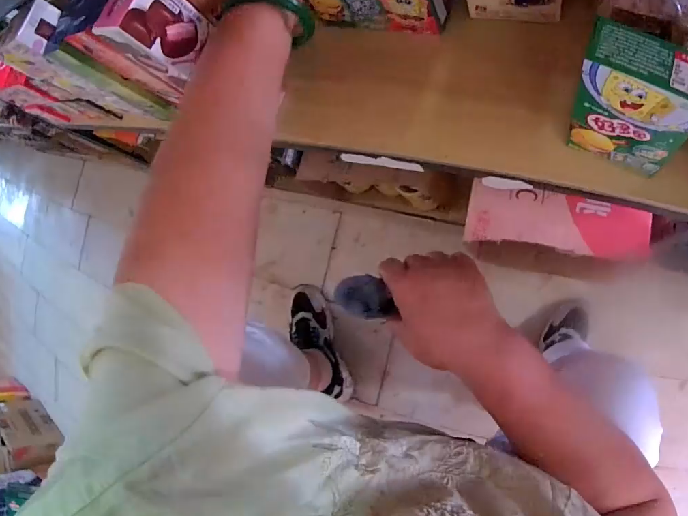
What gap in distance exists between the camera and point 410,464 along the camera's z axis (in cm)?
27.6

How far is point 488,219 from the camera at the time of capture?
49.7cm

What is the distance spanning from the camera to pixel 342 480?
0.770 ft

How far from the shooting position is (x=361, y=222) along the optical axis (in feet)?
3.098

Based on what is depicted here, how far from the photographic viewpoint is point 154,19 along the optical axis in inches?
10.92

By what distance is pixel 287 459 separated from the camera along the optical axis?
22.7 centimetres

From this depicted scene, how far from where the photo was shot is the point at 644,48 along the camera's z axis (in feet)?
0.609

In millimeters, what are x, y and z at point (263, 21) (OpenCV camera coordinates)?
(-69, -177, 281)

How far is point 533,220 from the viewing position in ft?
1.543

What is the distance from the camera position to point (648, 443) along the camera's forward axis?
11.41 inches

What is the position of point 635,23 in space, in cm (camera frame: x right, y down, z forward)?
(18.8, -15.9, 19.8)

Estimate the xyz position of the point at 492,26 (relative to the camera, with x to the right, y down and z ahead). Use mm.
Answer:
(149, -247, 377)
